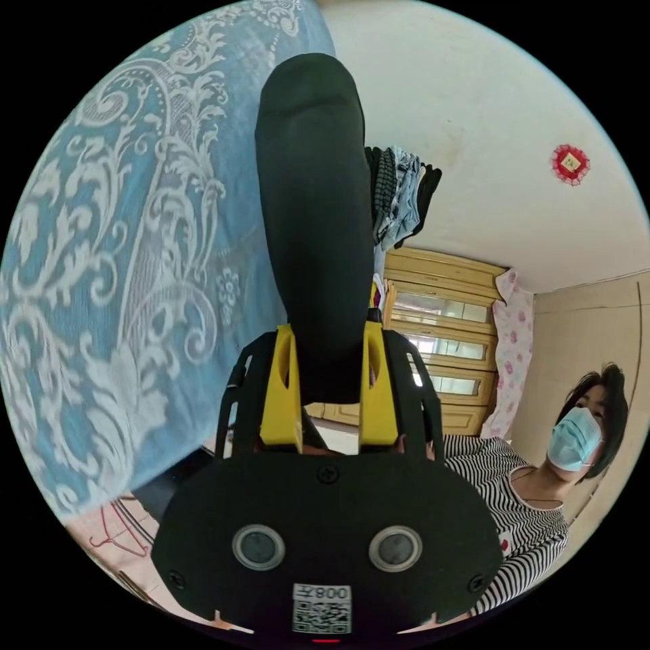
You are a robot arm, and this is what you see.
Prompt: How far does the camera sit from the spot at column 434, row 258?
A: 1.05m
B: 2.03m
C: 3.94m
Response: B

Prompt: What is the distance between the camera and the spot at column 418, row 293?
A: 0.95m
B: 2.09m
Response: B

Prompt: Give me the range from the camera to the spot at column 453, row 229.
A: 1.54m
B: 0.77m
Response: A

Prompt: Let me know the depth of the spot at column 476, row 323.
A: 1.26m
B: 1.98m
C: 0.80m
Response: B

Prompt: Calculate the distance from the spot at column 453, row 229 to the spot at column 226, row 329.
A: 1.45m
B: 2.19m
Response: B

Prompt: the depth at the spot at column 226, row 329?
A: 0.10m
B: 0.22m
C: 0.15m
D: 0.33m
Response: B

